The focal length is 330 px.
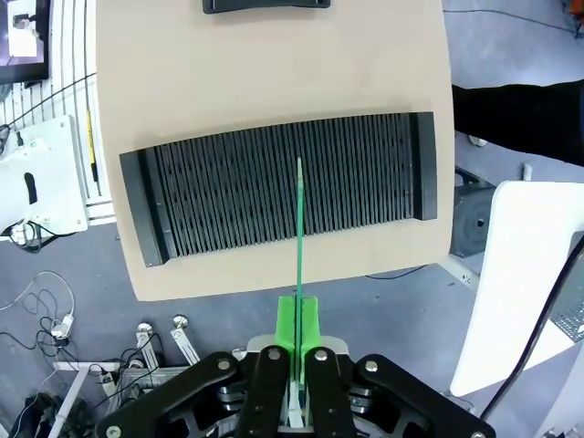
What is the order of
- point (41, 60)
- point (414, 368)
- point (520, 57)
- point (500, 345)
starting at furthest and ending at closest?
point (414, 368), point (520, 57), point (500, 345), point (41, 60)

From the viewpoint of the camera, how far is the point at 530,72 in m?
1.384

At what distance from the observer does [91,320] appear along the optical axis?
1476mm

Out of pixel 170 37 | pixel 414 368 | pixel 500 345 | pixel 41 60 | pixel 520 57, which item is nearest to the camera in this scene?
pixel 170 37

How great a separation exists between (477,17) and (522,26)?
1.248 feet

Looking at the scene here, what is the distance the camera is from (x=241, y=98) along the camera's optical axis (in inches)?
18.27

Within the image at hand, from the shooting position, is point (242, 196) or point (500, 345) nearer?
point (242, 196)

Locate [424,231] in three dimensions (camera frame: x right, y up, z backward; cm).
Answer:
(24.7, -0.6, -57.1)

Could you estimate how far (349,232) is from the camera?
0.550m

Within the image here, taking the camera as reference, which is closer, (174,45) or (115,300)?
(174,45)

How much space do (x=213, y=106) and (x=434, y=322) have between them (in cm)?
180.8

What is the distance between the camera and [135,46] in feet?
1.355

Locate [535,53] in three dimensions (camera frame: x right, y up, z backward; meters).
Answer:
(1.461, 1.046, -1.348)

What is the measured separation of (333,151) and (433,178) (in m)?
0.173

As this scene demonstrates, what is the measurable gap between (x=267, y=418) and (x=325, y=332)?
1.689m

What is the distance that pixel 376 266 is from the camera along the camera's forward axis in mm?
578

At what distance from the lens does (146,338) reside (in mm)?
1467

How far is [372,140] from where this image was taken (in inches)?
19.26

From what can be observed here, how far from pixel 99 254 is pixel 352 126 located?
140.0cm

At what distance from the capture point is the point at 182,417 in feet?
0.279

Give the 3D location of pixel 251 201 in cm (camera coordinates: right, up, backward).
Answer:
(-6.1, 4.1, -49.2)

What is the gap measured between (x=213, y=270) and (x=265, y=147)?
0.222 meters

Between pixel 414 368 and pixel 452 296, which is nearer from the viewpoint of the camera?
pixel 452 296
